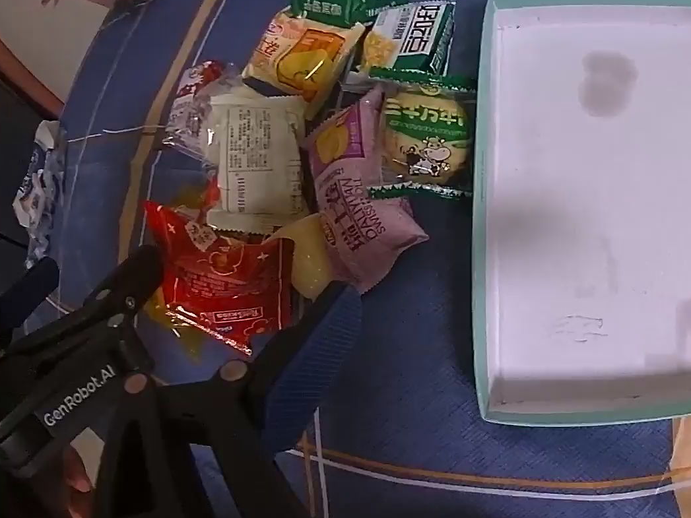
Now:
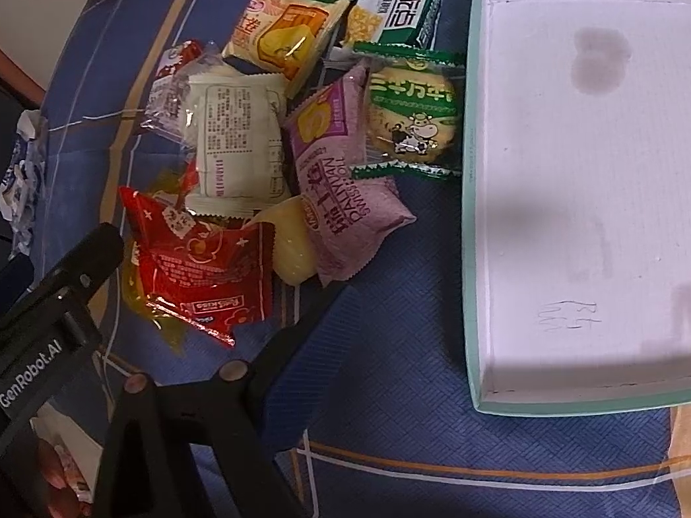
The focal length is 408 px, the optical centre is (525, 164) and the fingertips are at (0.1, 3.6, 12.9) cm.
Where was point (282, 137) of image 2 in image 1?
[301, 157]
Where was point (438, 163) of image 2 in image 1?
[450, 184]
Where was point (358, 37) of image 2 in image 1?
[374, 62]
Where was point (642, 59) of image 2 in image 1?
[648, 81]
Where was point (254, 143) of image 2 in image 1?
[274, 162]
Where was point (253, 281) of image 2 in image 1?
[272, 294]
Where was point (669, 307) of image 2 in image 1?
[673, 322]
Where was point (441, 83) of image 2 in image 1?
[453, 107]
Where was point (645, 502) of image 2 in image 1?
[646, 511]
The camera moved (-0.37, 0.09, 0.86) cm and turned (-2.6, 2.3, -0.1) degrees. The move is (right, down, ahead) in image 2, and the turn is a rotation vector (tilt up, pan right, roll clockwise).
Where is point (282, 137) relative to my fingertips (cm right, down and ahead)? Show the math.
Match in image 1: (301, 157)
Lens distortion: too large to triangulate
Estimated depth: about 19.5 cm
Right of the camera: about -13.4 cm
Down from the camera: about -1.5 cm
From the fingertips = (right, down, depth) - fingertips = (-13.4, -1.5, 19.5) - (0.1, 3.6, 12.9) = (-13.5, -5.1, 6.6) cm
Between the fingers? no
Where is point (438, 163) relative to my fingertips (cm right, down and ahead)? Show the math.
Match in image 1: (450, 184)
Lens distortion: small
Corrected for the turn = (450, 184) rotated by (2.6, -2.3, 0.1) degrees = (433, 165)
Shift in x = 433 - 438 = -5 px, too small to triangulate
Estimated depth: about 18.9 cm
Right of the camera = (x - centre x) * depth / focal length = (438 - 525) * 18.9 / 408 = -4.0 cm
Down from the camera = (y - centre y) * depth / focal length = (163 - 164) * 18.9 / 408 = 0.0 cm
From the fingertips = (right, down, depth) - fingertips = (-4.0, 0.0, 18.9) - (0.1, 3.6, 12.9) = (-4.1, -3.6, 6.0) cm
Between the fingers? no
